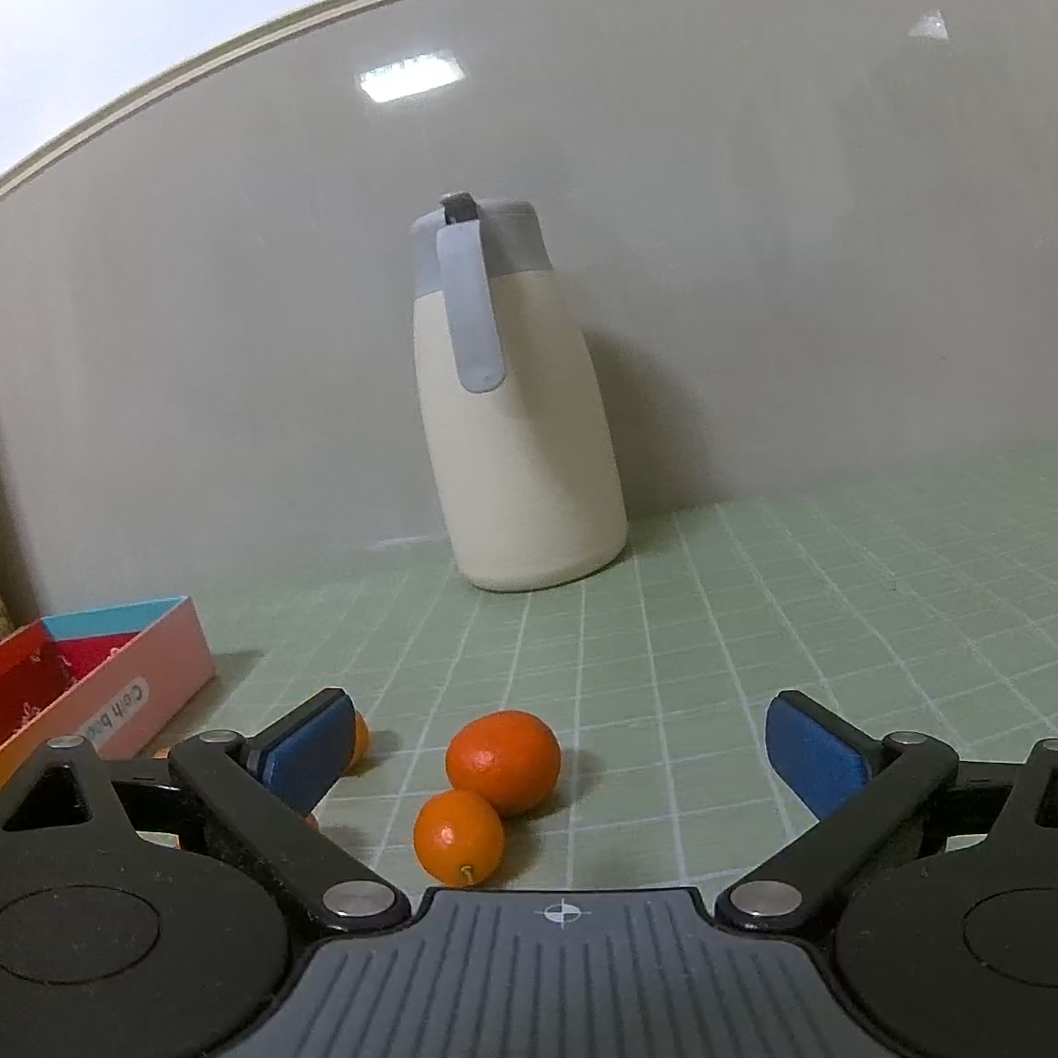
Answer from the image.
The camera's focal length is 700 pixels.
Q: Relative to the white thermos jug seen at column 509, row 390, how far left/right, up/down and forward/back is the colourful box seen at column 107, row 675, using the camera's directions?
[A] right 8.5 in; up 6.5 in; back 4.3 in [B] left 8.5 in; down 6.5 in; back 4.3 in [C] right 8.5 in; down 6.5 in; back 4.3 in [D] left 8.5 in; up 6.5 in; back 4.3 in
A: [B]
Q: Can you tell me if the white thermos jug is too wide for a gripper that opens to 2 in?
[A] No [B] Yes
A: [B]
